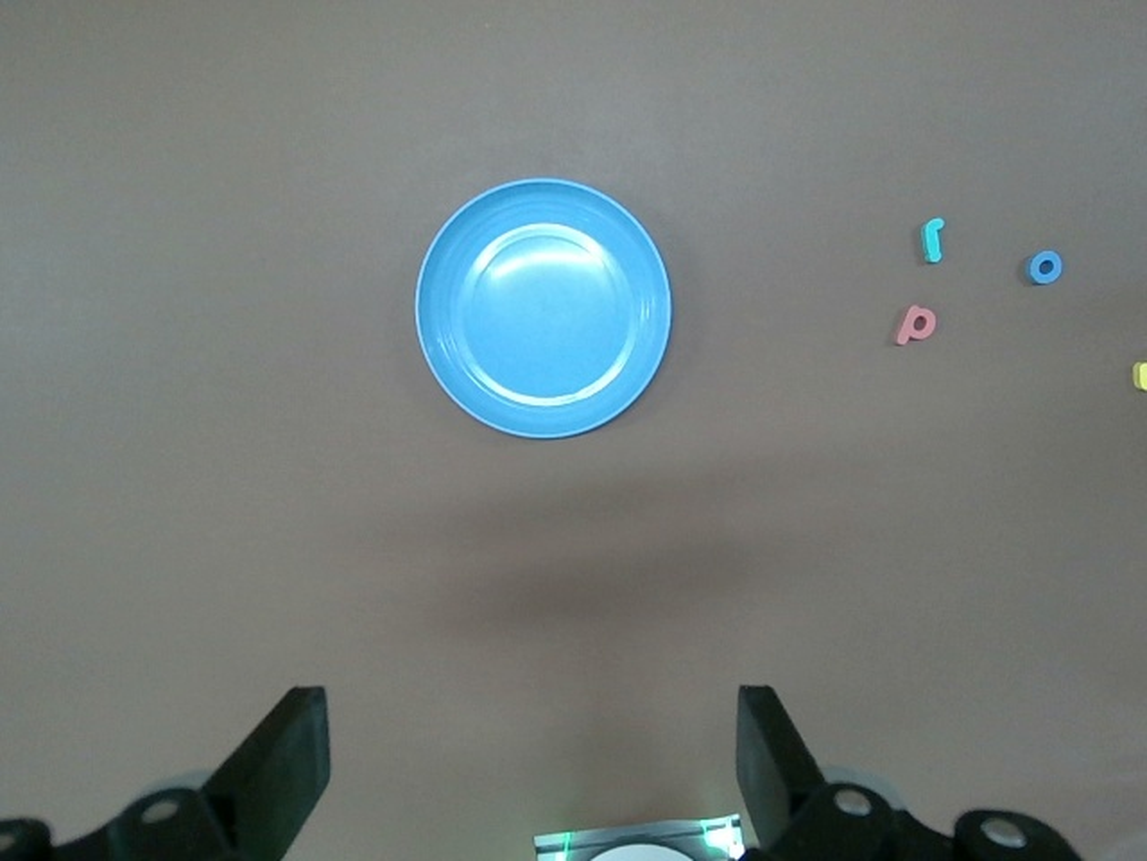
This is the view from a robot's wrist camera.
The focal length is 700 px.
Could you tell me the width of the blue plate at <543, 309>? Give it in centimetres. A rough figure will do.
20 centimetres
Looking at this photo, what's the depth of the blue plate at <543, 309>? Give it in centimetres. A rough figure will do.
56 centimetres
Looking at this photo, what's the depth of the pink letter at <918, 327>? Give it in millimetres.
558 millimetres
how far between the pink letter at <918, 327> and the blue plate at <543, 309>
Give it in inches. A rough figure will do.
12 inches
